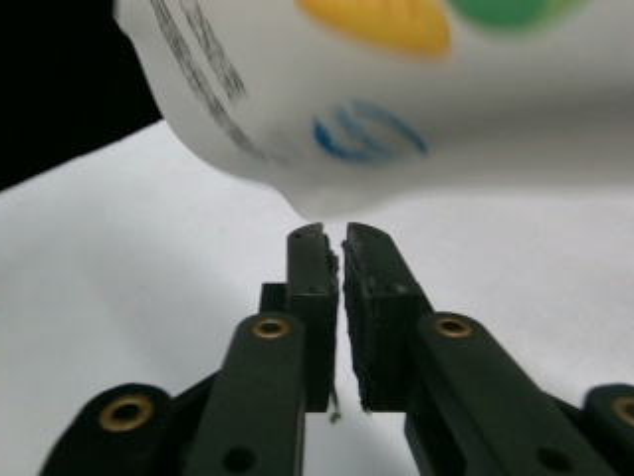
> Next: the spot at pixel [470, 197] or the spot at pixel [18, 407], which is closer to the camera? Use a full sentence.
In this photo, of the spot at pixel [470, 197] and the spot at pixel [18, 407], the one closer to the camera is the spot at pixel [18, 407].
> From this vantage point, how far off is the spot at pixel [141, 352], in m? Use a full sentence.
As far as I can tell, the spot at pixel [141, 352] is 0.189 metres from the camera.
> Distance of the spot at pixel [60, 361] from the lens, in m? Use a full sentence.
From the viewpoint of this photo, the spot at pixel [60, 361] is 0.191 metres away.
> Give the depth of the spot at pixel [567, 248] relative to the camera. [m] Use a full sentence.
From the lens, the spot at pixel [567, 248] is about 0.200 metres away.
> Quick one: depth of the spot at pixel [199, 330], in m? Use a full sentence.
The spot at pixel [199, 330] has a depth from the camera of 0.195 metres.
> How far is the spot at pixel [567, 248] from the spot at pixel [60, 361], in m? Use a full sentence.
The distance separating the spot at pixel [567, 248] and the spot at pixel [60, 361] is roughly 0.237 metres.
